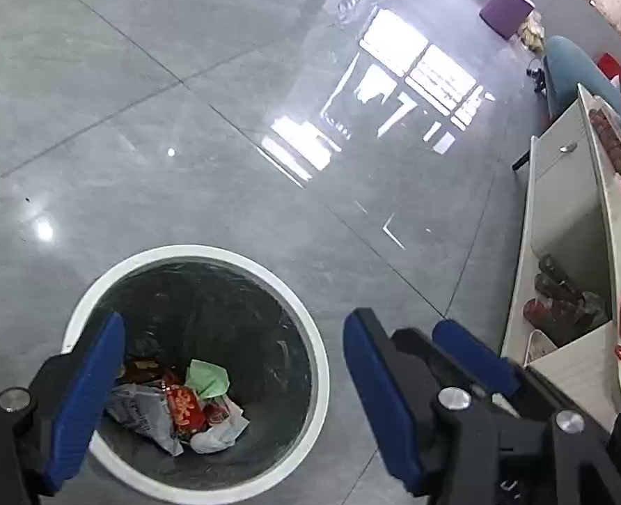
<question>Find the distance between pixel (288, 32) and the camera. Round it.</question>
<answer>roughly 48 in</answer>
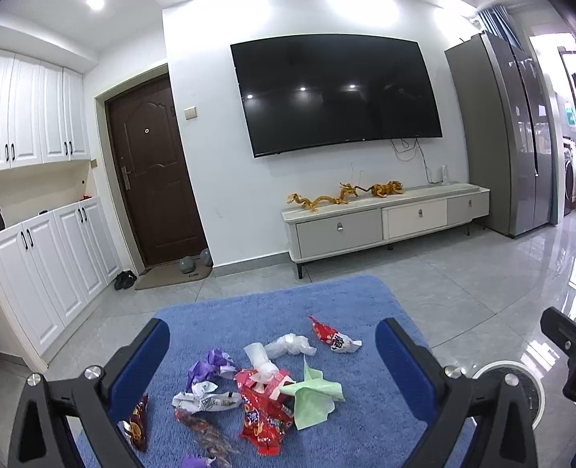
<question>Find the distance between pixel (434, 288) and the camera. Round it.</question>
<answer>roughly 47 in</answer>
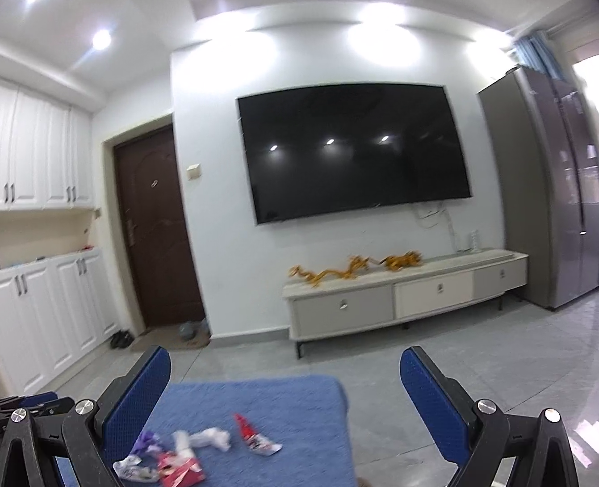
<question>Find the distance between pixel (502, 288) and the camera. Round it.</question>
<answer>roughly 61 in</answer>
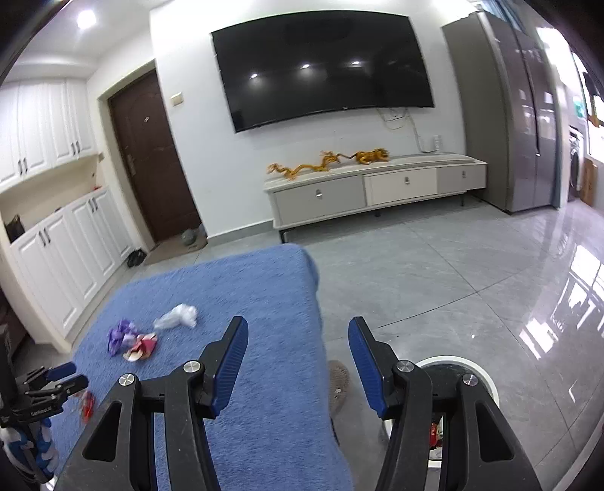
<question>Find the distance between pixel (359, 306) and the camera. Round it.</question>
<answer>roughly 38 in</answer>
